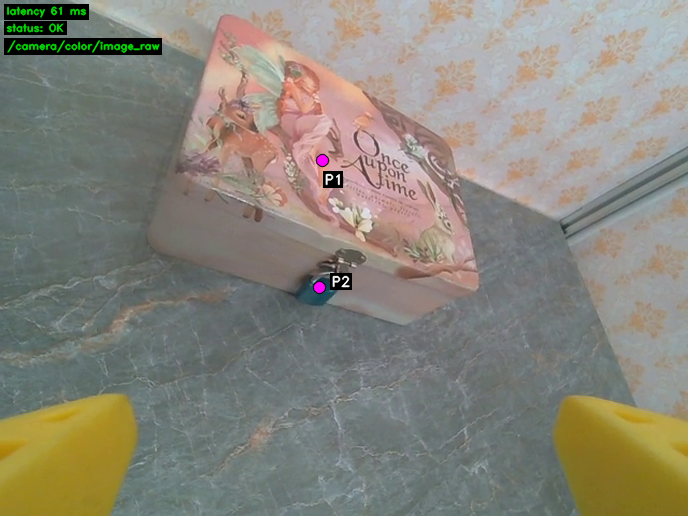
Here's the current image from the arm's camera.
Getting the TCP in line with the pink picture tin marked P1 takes 16 mm to the left and 3 mm up.
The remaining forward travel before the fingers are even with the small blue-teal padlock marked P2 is 200 mm.
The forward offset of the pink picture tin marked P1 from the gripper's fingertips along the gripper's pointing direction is 235 mm.
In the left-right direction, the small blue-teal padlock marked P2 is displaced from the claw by 19 mm to the left.
